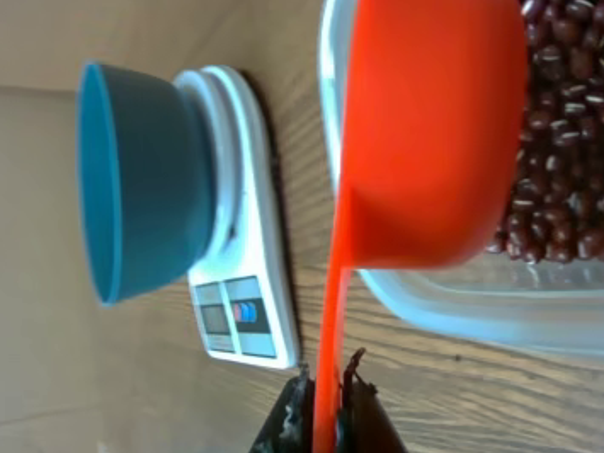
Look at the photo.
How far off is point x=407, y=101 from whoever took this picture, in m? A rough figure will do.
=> About 0.09 m.
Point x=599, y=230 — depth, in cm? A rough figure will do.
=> About 14 cm.
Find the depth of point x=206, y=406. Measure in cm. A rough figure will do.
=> About 54 cm.
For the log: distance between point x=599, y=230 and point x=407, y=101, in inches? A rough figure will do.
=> About 3 in.
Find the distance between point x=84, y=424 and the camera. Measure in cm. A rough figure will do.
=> About 114 cm.
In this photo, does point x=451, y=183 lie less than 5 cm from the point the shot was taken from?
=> No.
